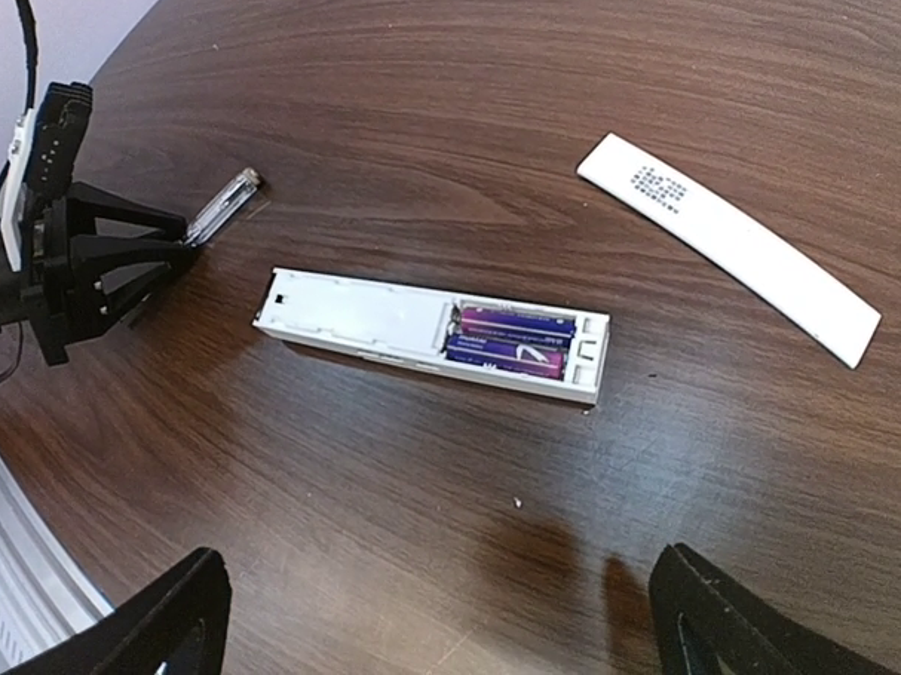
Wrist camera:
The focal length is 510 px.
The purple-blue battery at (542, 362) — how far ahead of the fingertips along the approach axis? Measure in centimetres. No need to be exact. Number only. 9
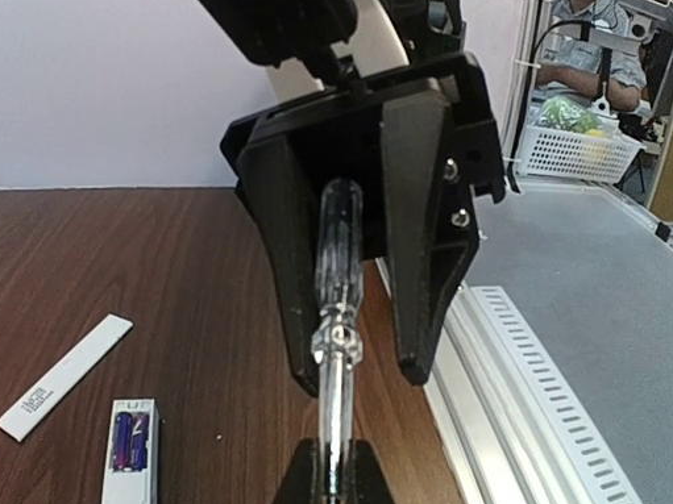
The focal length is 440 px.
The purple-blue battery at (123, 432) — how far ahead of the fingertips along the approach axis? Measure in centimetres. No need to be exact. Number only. 10
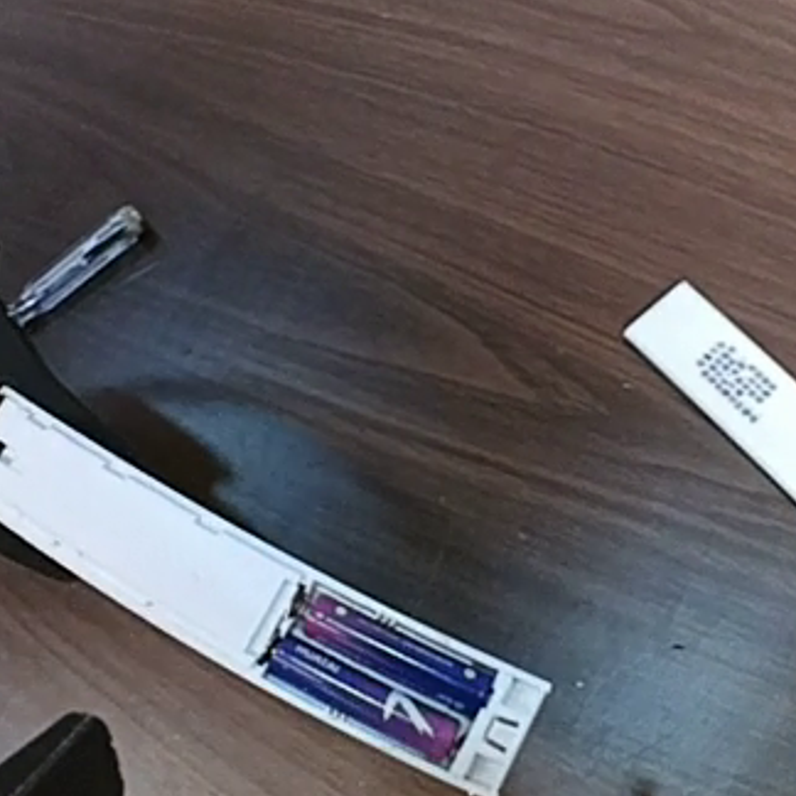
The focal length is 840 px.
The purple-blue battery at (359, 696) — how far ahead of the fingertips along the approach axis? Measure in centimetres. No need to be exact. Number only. 6
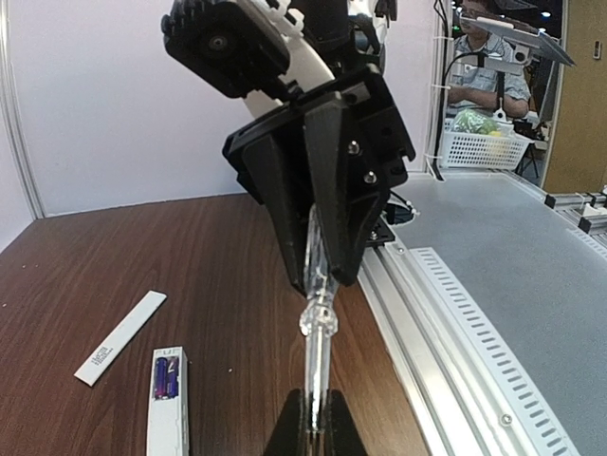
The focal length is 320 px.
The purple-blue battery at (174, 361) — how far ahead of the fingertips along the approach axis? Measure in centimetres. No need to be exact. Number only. 12
